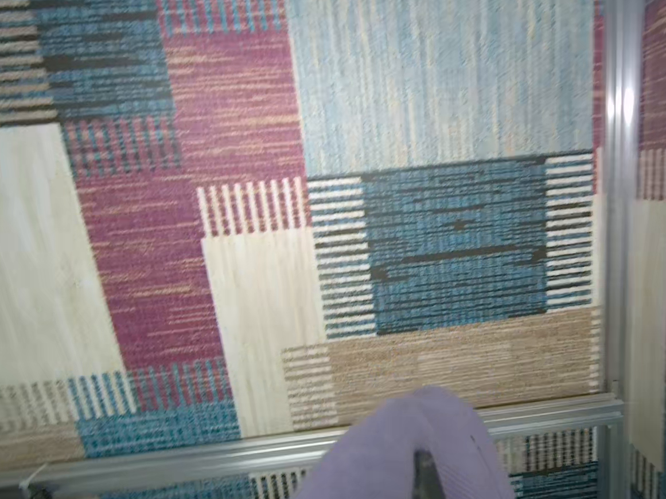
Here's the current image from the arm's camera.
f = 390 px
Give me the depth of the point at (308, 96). 51.7 cm
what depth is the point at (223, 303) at 57.2 cm
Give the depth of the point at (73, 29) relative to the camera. 51.7 cm
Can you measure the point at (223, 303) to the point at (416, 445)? 50.9 cm
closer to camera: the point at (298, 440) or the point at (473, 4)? the point at (473, 4)
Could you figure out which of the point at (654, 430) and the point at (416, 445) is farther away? the point at (654, 430)
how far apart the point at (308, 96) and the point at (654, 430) 64.1 cm
